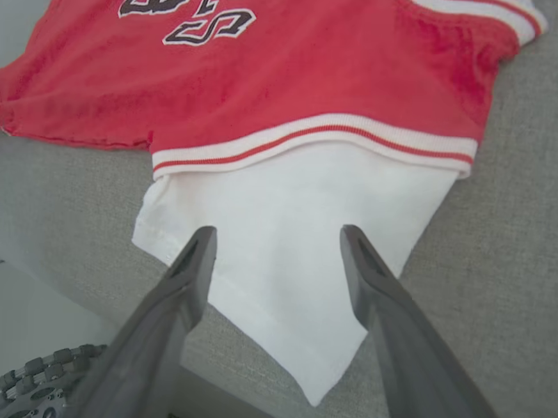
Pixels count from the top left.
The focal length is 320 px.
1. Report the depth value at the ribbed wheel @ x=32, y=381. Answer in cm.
It's 41.2cm away.
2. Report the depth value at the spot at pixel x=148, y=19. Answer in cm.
It's 23.4cm away.
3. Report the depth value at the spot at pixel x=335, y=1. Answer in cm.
It's 16.7cm away.
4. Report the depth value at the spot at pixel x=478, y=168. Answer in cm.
It's 12.2cm away.
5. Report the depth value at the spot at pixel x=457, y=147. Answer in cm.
It's 11.7cm away.
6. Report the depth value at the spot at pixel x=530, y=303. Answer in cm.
It's 10.7cm away.
